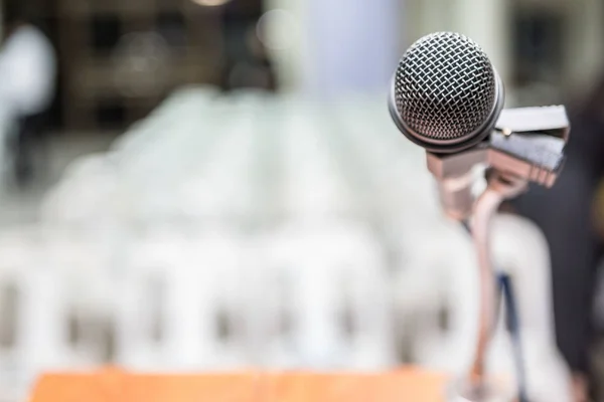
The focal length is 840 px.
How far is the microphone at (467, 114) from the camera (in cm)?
68.4
